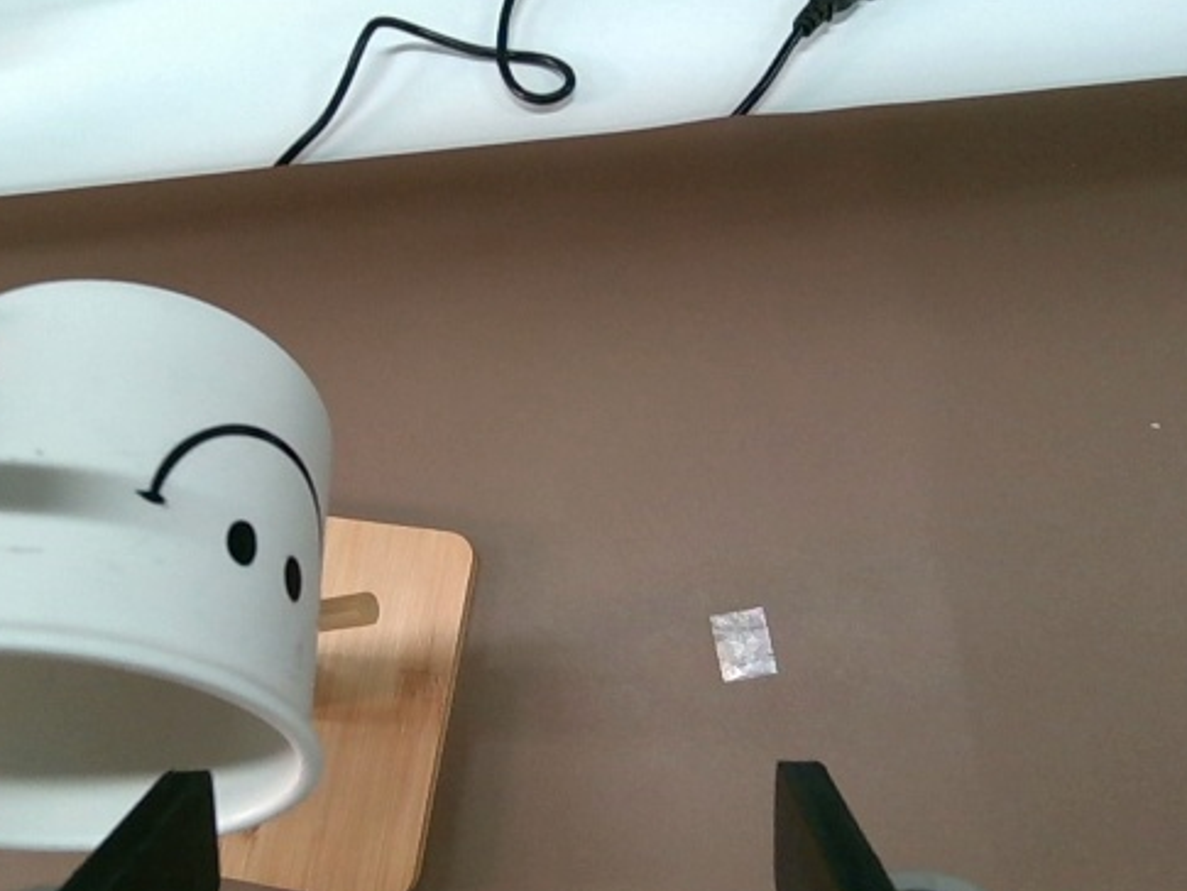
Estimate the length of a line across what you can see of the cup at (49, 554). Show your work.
True size ≈ 12.2 cm
Edge pixels: (42, 850), (57, 282)
Apparent size = sqrt((57 - 42)^2 + (850 - 282)^2) = 568 px
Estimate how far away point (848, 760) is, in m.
0.399
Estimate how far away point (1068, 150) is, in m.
0.493
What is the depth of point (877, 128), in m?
0.510
